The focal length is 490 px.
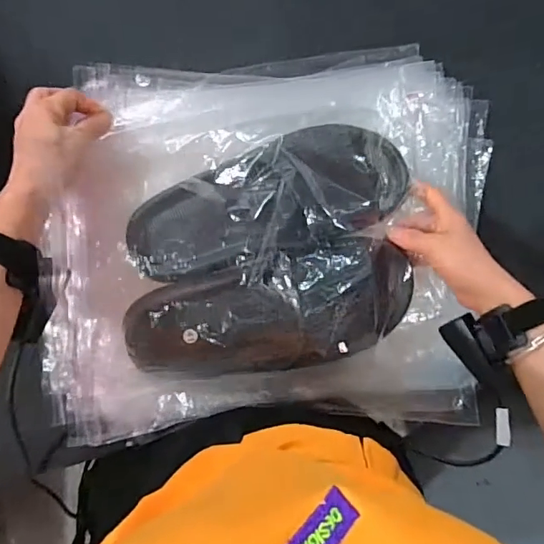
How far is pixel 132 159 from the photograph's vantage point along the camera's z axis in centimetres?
46.3

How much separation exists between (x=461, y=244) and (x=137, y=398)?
1.104 feet

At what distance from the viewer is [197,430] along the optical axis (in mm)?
522

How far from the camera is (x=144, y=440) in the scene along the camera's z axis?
49.3 cm

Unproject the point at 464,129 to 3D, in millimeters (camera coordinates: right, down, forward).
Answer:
(201, -149, 511)

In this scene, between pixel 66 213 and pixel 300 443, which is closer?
pixel 300 443

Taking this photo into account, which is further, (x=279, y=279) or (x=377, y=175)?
(x=377, y=175)

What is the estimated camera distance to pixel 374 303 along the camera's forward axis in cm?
45.1

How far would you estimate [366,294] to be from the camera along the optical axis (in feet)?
1.458

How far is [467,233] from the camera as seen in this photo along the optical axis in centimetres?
43.9

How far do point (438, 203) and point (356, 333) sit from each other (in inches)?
5.63

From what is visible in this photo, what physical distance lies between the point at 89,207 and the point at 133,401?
0.628ft

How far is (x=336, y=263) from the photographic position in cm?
42.4

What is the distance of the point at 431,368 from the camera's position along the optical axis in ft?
1.641

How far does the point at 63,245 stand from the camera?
0.459 m

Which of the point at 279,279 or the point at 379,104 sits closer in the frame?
the point at 279,279

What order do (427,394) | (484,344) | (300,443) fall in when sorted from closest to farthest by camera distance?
(300,443), (484,344), (427,394)

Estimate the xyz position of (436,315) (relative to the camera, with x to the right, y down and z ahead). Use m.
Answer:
(0.163, 0.043, 0.488)

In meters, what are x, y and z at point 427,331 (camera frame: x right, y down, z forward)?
(0.155, 0.060, 0.494)

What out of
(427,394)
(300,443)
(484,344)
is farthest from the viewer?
(427,394)

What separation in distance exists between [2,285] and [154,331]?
0.146 meters

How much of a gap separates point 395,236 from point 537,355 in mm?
155

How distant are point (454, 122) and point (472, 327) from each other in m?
0.216
